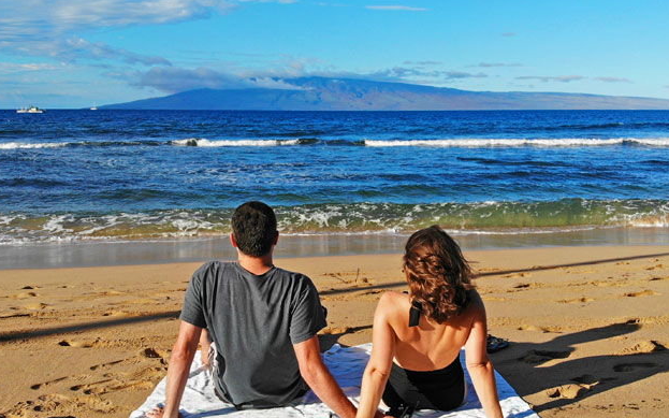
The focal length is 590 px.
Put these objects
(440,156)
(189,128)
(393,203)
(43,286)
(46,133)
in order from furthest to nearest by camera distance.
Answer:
1. (189,128)
2. (46,133)
3. (440,156)
4. (393,203)
5. (43,286)

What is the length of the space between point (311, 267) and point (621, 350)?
4.31 m

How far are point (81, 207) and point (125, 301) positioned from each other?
24.7 ft

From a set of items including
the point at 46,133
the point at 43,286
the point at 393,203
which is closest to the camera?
the point at 43,286

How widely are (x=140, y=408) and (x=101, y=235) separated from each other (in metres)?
7.64

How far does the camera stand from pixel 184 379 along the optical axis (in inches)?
136

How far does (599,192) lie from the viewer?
16083mm

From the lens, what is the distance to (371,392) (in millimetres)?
3283

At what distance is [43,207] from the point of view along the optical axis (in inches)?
511

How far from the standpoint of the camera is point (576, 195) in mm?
15853

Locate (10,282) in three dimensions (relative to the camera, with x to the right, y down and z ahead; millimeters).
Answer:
(-4011, 903, 7234)

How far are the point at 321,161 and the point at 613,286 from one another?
16562 mm

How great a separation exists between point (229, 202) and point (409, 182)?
19.5 ft

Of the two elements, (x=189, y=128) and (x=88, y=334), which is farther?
(x=189, y=128)

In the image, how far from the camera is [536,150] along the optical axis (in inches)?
1112

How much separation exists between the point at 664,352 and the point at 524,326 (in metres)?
1.20

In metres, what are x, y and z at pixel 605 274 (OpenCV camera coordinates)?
(3.49, 0.84, 7.57)

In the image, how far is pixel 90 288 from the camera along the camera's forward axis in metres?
6.93

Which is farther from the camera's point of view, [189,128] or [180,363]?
[189,128]

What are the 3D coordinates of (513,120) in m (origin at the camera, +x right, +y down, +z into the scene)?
(17.91, -8.79, 58.73)

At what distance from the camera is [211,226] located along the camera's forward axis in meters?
11.5

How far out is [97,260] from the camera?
28.4 feet
